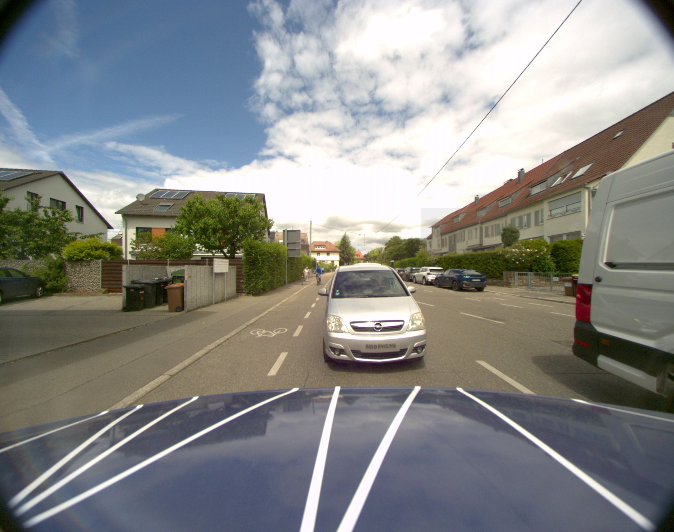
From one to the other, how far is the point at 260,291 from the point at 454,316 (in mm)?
9635

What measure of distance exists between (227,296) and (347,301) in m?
7.96

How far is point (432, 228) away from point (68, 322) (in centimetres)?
8111

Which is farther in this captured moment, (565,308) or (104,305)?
(104,305)

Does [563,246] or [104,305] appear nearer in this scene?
[563,246]

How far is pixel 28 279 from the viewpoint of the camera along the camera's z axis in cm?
1087

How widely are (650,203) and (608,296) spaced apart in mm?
909

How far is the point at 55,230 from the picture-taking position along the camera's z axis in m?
17.4

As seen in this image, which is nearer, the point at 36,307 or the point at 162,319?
the point at 162,319

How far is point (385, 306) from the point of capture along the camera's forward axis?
391 centimetres

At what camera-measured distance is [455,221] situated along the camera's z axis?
42.8 m

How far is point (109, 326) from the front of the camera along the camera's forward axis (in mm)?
6746

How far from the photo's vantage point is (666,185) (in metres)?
2.06

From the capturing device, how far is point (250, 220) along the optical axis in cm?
1278

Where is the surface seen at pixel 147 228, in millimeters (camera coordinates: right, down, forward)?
(-18599, -3899, 23064)

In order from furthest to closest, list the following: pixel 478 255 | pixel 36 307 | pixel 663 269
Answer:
pixel 478 255
pixel 36 307
pixel 663 269

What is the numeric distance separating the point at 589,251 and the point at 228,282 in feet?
38.8

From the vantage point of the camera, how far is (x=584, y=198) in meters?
2.76

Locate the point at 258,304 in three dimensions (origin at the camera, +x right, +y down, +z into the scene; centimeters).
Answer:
(-362, 164, 1075)

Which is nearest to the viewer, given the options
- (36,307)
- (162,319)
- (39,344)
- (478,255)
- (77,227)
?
(39,344)

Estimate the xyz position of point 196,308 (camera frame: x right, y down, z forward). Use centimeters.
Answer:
(-531, 150, 884)

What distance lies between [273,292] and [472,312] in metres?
11.2

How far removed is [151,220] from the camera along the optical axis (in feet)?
75.5
